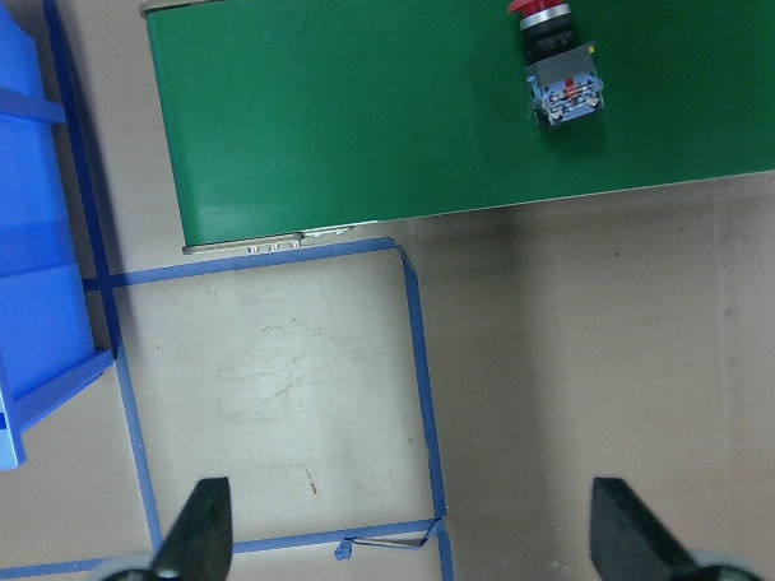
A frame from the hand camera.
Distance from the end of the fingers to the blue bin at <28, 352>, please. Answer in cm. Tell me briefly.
32.0 cm in a straight line.
